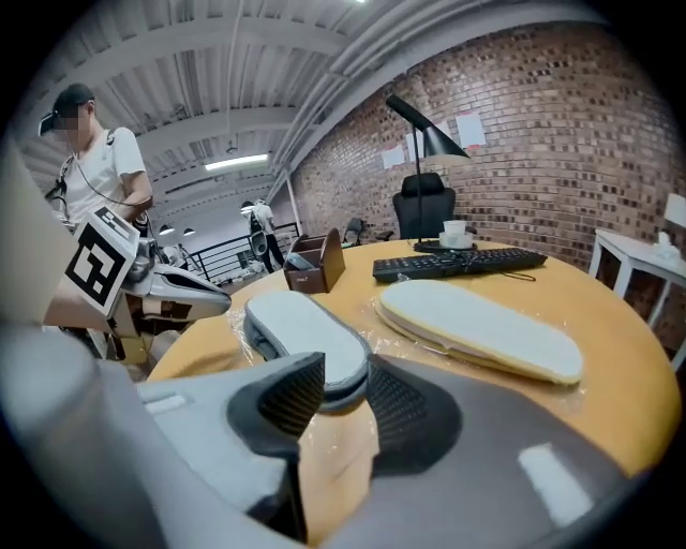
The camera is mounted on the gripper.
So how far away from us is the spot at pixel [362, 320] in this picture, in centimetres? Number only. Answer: 24.6
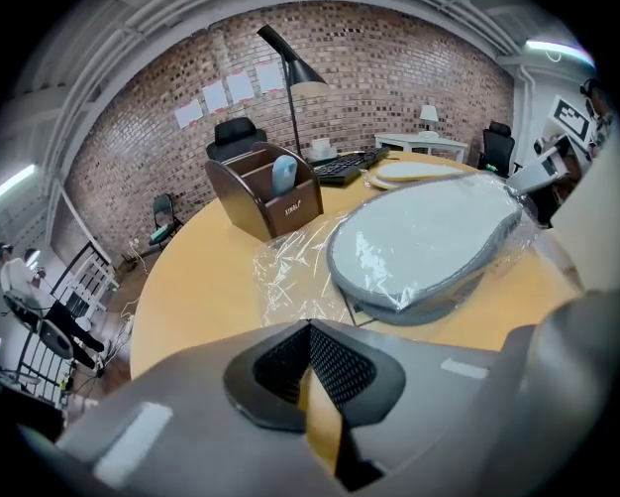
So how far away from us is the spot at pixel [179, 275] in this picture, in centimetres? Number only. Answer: 19.9
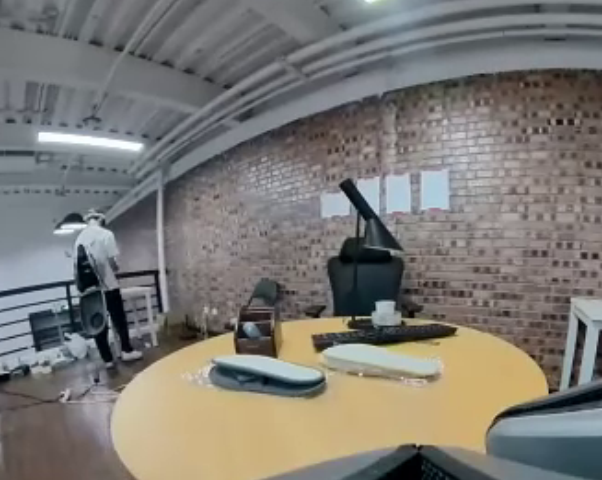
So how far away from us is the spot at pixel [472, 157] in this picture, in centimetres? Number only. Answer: 172.0
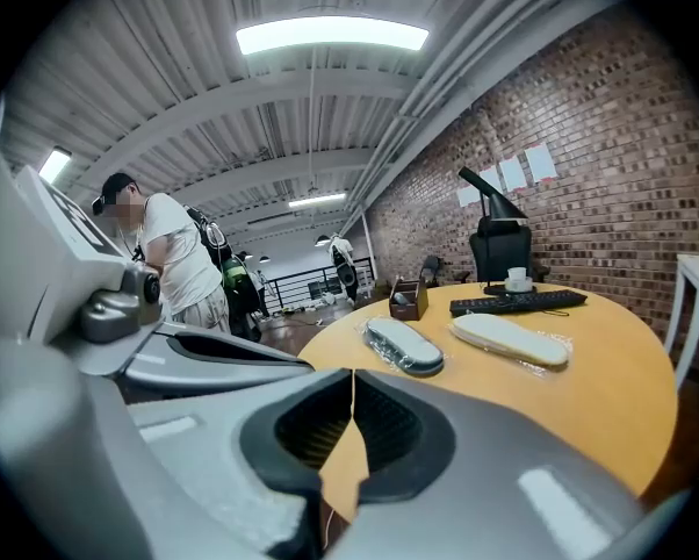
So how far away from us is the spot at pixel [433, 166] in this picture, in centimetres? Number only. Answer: 203.6
